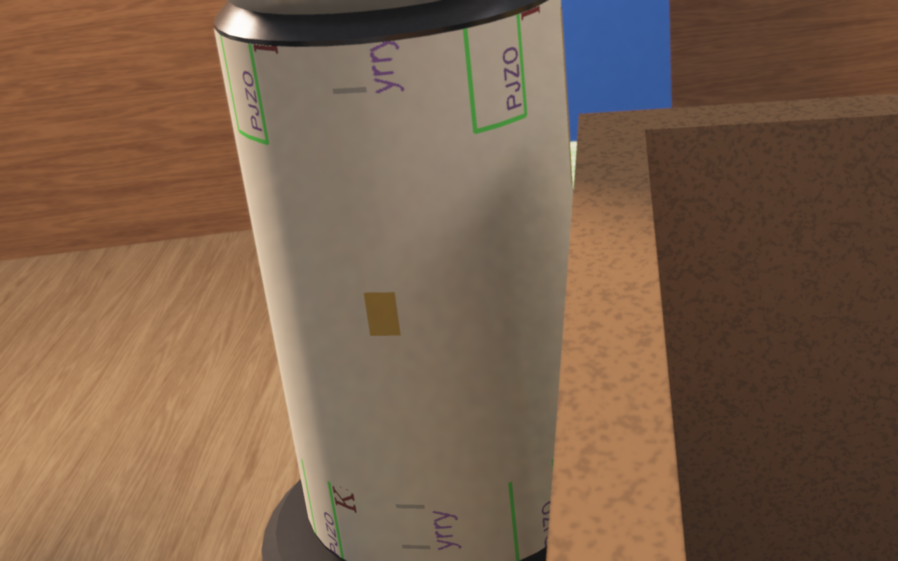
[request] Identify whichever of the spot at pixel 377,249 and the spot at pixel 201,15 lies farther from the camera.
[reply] the spot at pixel 201,15
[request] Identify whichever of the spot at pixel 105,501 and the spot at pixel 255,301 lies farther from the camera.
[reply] the spot at pixel 255,301
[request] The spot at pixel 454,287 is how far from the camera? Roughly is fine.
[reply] 21 cm
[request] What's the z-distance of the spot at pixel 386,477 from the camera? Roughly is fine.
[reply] 23 cm
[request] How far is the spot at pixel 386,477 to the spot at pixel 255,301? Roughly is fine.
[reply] 215 cm
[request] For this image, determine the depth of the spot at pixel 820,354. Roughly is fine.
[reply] 20 cm
